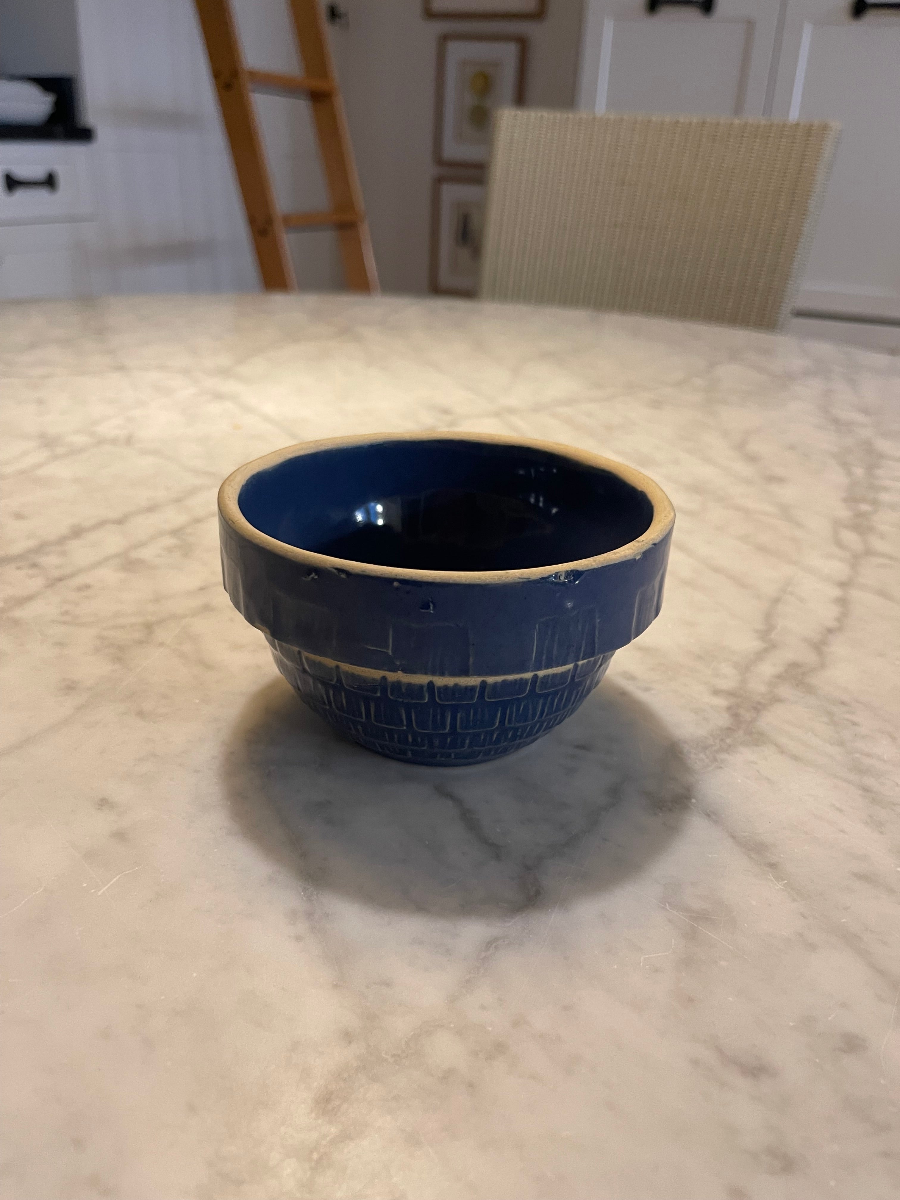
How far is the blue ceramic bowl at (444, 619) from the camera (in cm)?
30.0
